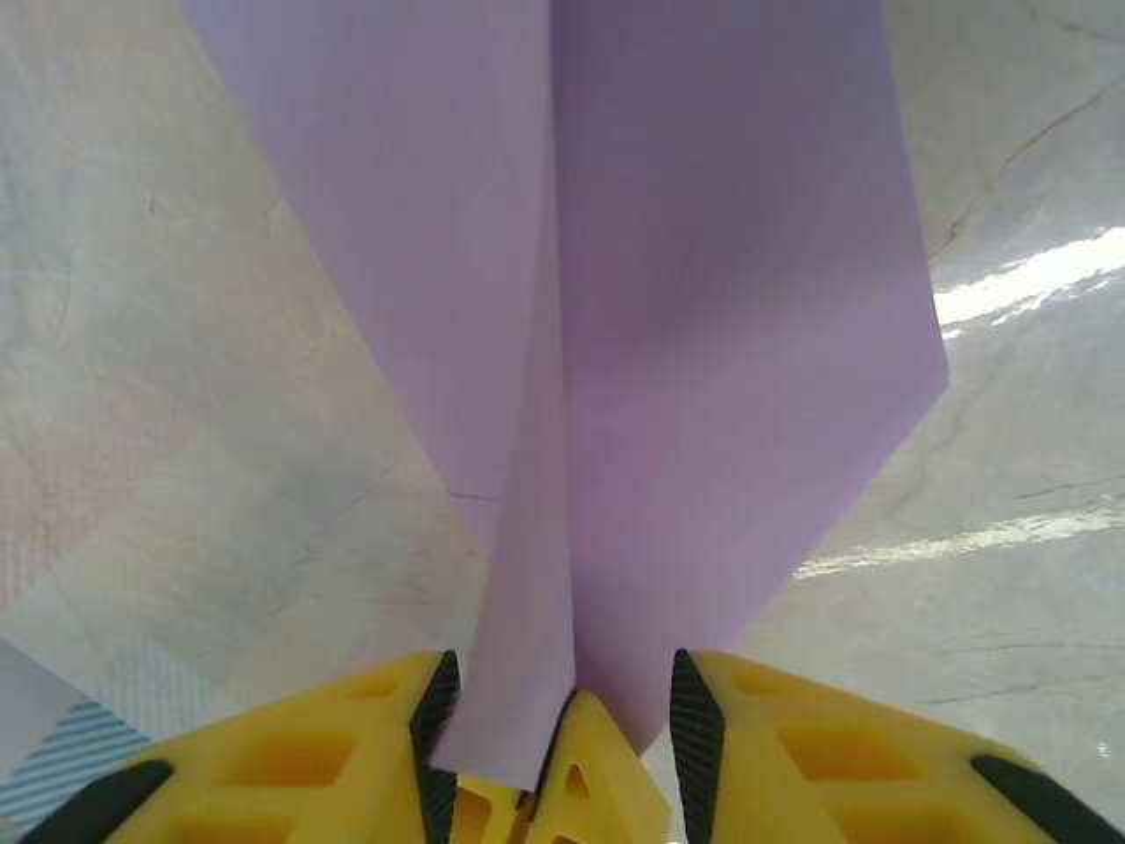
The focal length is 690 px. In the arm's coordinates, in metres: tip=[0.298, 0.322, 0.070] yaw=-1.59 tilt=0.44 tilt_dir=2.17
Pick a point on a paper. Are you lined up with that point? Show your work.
Paper: at (658, 403)
Spot straight below the gripper: (668, 424)
Gap right in the picture ≈ -0.003 m
Gap up in the picture ≈ 0.005 m
Picture right, in the arm's axes = (cos(yaw), sin(yaw)) = (cos(-1.59), sin(-1.59)) = (-0.019, -1.000)
Picture up, in the arm's axes = (-sin(yaw), cos(yaw)) = (1.000, -0.019)
Move = gap right · picture right + gap up · picture up = -0.003 · (-0.019, -1.000) + 0.005 · (1.000, -0.019) = (0.005, 0.003) m
Target = tip + move = (0.298, 0.322) + (0.005, 0.003) = (0.303, 0.325) m
Distance to move = √(0.005² + 0.003²) = 0.006 m
Lined up (within 0.02 m)? 0.006 < 0.02, so yes
